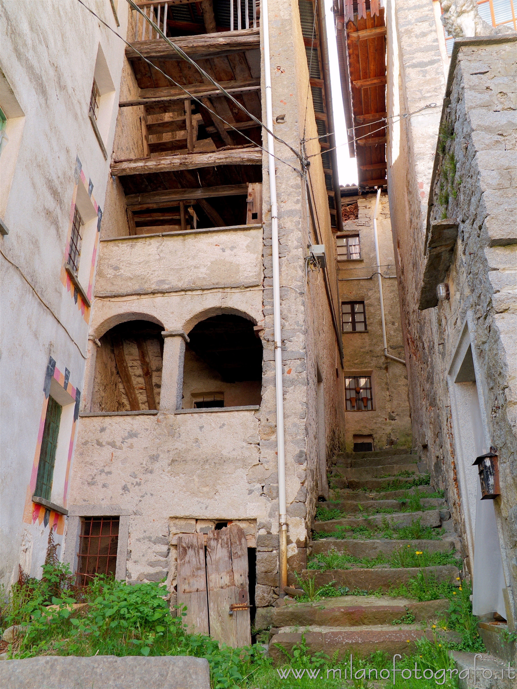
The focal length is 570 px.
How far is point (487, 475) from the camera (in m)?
4.094
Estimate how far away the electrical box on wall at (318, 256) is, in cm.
904.7
